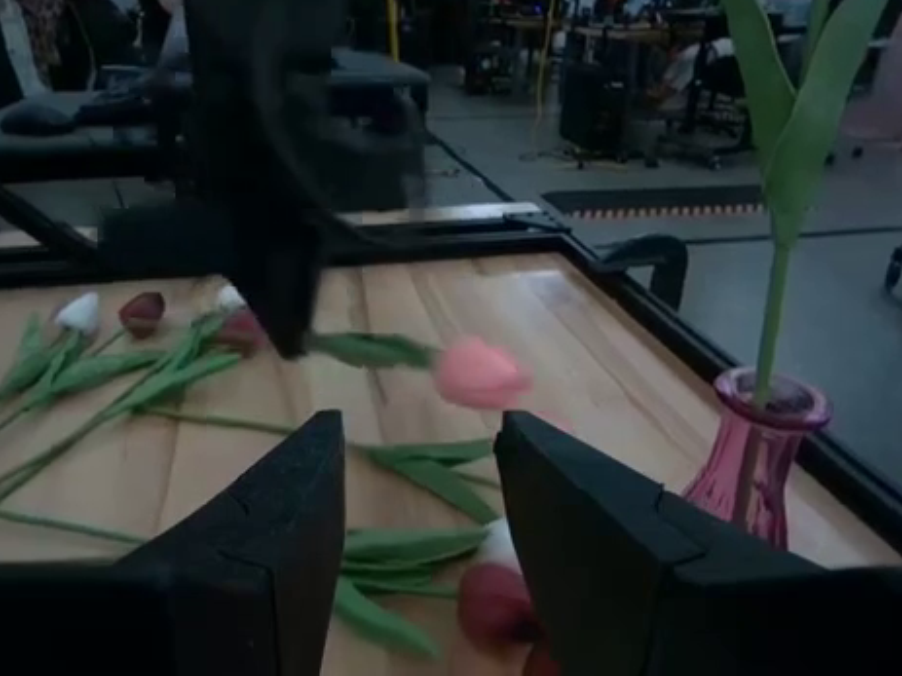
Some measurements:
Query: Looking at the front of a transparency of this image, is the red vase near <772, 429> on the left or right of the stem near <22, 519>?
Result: right
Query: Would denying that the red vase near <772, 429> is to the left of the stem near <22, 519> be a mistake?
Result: no
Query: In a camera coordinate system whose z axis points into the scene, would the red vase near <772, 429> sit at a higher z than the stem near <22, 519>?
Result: no
